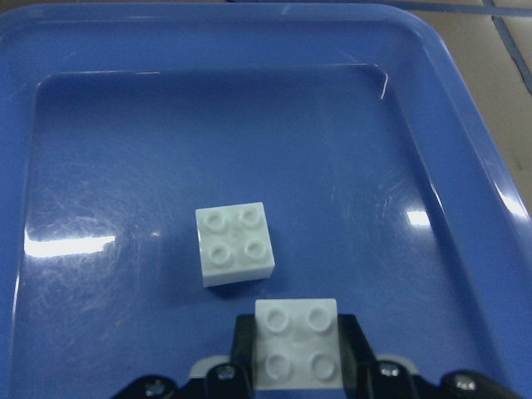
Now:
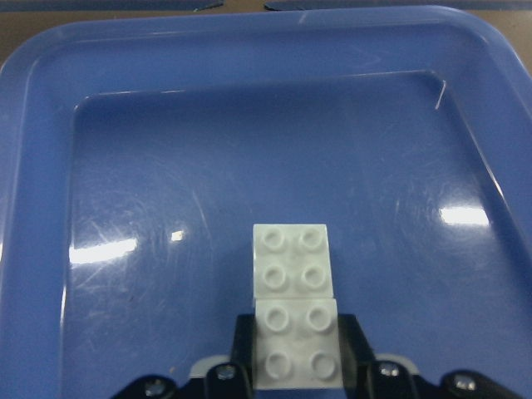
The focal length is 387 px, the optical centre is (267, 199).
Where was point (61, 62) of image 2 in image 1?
[27, 41]
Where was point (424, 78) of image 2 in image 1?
[369, 71]
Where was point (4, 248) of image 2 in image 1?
out of view
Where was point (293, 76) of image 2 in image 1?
[249, 64]
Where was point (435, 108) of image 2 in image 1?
[380, 98]
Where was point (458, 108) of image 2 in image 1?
[398, 99]
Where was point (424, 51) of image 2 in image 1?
[369, 46]
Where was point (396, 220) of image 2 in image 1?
[335, 197]
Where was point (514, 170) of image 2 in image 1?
[440, 156]
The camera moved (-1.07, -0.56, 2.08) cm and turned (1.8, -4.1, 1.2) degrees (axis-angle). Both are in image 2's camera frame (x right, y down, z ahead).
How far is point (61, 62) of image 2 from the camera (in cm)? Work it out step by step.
In image 1: (27, 41)
Lens distortion: small
Corrected for the turn = (27, 41) rotated by (-1.8, 4.1, -1.2) degrees = (63, 65)
Parallax in y = 65 − 62 = 3 px, too small to triangulate
Depth by eye ≈ 19.2 cm
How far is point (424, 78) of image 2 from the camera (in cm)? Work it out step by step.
In image 1: (369, 71)
Lens distortion: small
Corrected for the turn = (369, 71) rotated by (-1.8, 4.1, -1.2) degrees = (395, 79)
Parallax in x = 395 − 424 = -29 px
Pixels from centre = 395 − 267 = 128 px
Depth = (focal length × move right − pixels from centre × move ahead) / parallax = (387 × (-1.07) − 128 × 2.08) / (-29) = (-414.09 − 266.24) / (-29) = -680.33 / (-29) = 23.5 cm
